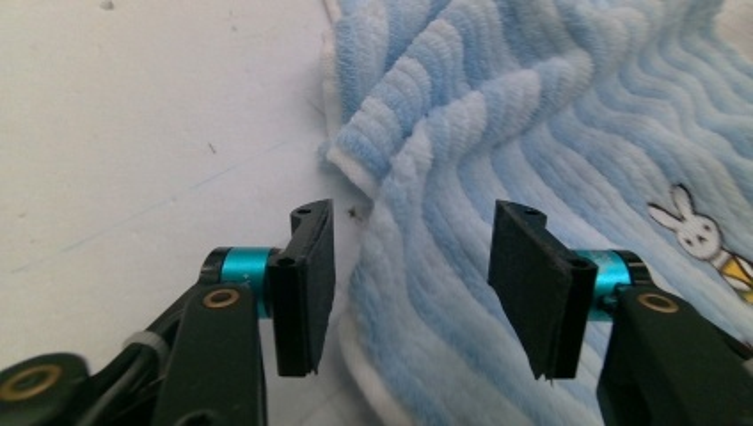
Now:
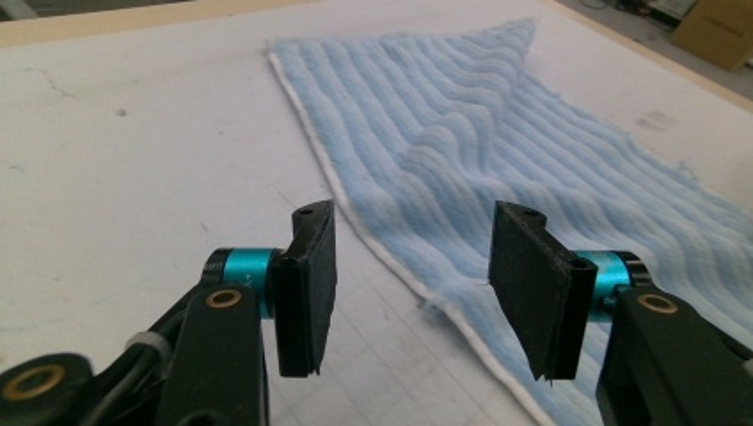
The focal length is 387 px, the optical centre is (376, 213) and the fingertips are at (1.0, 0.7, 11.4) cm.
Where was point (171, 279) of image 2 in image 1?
[169, 216]
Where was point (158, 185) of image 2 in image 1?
[154, 95]
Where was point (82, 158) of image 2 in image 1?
[59, 63]
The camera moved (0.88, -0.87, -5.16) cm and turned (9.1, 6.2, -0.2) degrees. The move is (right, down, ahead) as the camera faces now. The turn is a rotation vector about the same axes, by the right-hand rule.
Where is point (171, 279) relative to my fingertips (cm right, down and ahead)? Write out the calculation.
Same point in image 1: (169, 216)
Lens distortion: small
With the camera's turn undone = (169, 216) rotated by (-9.1, -6.2, 0.2) degrees = (108, 280)
Parallax in x = 108 - 171 = -63 px
Pixels from centre = 108 - 376 = -268 px
Depth = (focal length * move right - pixels from centre * move ahead) / parallax = (387 * 0.88 - (-268) * (-5.16)) / (-63) = (340.56 - 1382.88) / (-63) = -1042.32 / (-63) = 16.5 cm
Right of the camera = (x - centre x) * depth / focal length = (171 - 376) * 16.5 / 387 = -8.7 cm
Down from the camera = (y - centre y) * depth / focal length = (279 - 213) * 16.5 / 387 = 2.8 cm
From the fingertips = (right, down, depth) - fingertips = (-8.7, 2.8, 16.5) - (1.0, 0.7, 11.4) = (-9.7, 2.1, 5.1) cm
Would the fingertips close on that exact spot? no
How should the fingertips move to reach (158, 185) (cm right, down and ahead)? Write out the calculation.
Same point in image 1: (154, 95)
Lens distortion: small
With the camera's turn undone = (154, 95) rotated by (-9.1, -6.2, 0.2) degrees = (104, 153)
Parallax in x = 104 - 158 = -54 px
Pixels from centre = 104 - 376 = -272 px
Depth = (focal length * move right - pixels from centre * move ahead) / parallax = (387 * 0.88 - (-272) * (-5.16)) / (-54) = (340.56 - 1403.52) / (-54) = -1062.96 / (-54) = 19.7 cm
Right of the camera = (x - centre x) * depth / focal length = (158 - 376) * 19.7 / 387 = -11.1 cm
Down from the camera = (y - centre y) * depth / focal length = (185 - 213) * 19.7 / 387 = -1.4 cm
From the fingertips = (right, down, depth) - fingertips = (-11.1, -1.4, 19.7) - (1.0, 0.7, 11.4) = (-12.1, -2.1, 8.3) cm
Would the fingertips close on that exact spot? no
